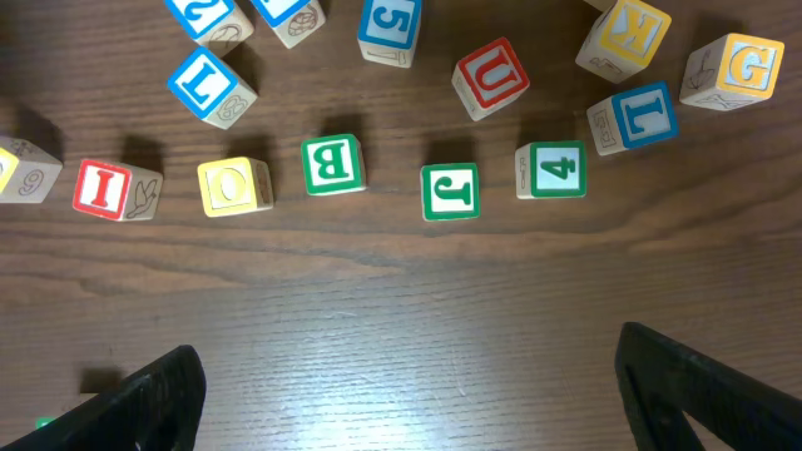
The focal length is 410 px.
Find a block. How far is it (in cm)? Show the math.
Location: (733, 67)
Opposite edges: (724, 110), (739, 34)
Span in the image = √((739 - 724)² + (110 - 34)²) = 77 px
Real span ≈ 4.1 cm
Depth = focal length · real span / span in the image = 410 · 4.1 / 77 = 21.8 cm
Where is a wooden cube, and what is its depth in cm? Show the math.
Location: (118, 188)
Opposite edges: (111, 220), (123, 165)
Span in the image = √((123 - 111)² + (220 - 165)²) = 56 px
Real span ≈ 3.2 cm
Depth = focal length · real span / span in the image = 410 · 3.2 / 56 = 23.4 cm
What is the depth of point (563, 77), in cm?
24.5
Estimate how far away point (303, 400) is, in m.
0.258
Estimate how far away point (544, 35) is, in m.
0.244
